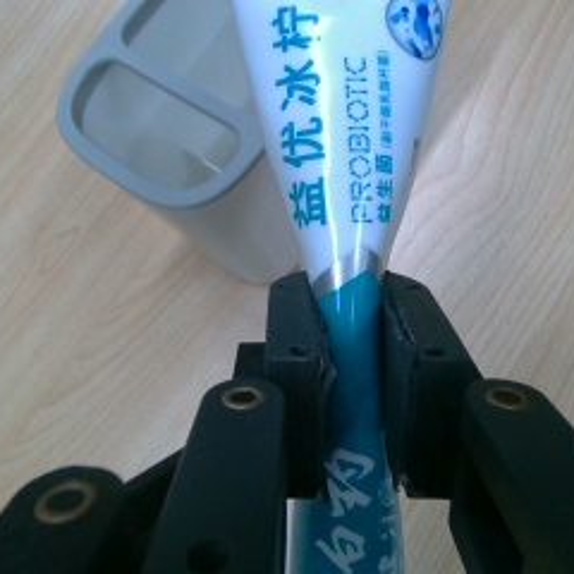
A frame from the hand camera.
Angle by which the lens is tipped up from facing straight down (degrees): 18°
